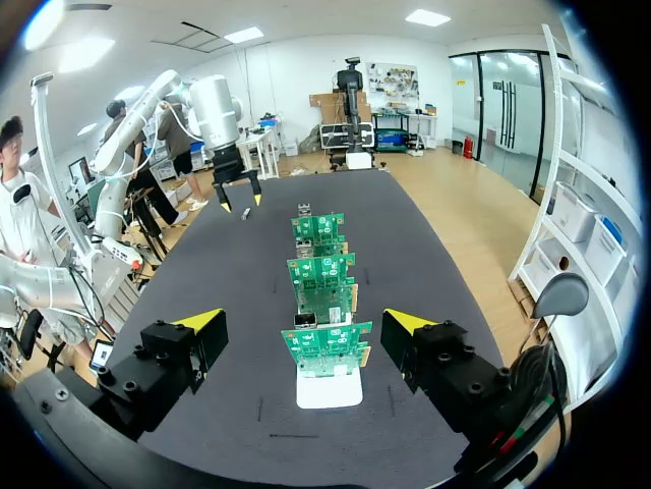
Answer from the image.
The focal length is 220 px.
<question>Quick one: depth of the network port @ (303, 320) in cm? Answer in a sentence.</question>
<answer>It's 14.1 centimeters away.</answer>
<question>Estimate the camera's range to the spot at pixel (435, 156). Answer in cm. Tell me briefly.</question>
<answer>About 316.8 centimeters.</answer>
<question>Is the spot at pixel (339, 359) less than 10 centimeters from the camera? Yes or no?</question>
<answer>no</answer>
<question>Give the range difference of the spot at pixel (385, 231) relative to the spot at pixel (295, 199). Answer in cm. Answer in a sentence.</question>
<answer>That's about -18.5 centimeters.</answer>
